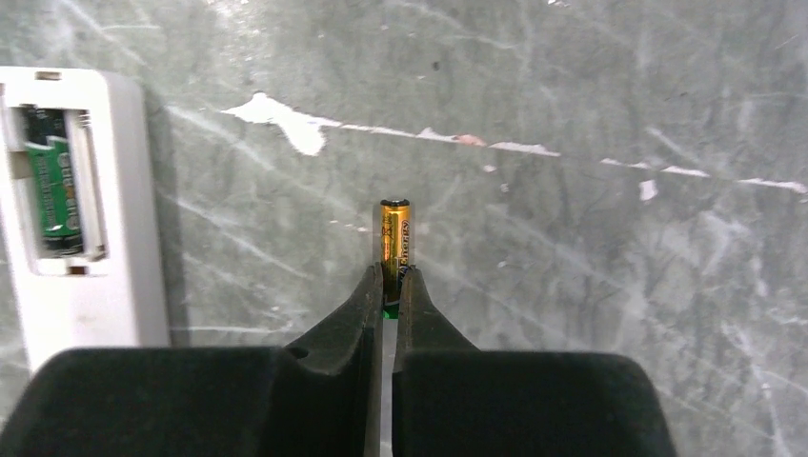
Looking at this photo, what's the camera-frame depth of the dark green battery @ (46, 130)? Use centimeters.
Close to 11.9 centimeters.

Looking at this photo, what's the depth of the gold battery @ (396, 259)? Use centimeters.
Close to 14.4 centimeters.

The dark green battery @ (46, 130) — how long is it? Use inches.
Around 1.7 inches long.

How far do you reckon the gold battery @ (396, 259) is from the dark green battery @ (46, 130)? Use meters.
0.112 meters

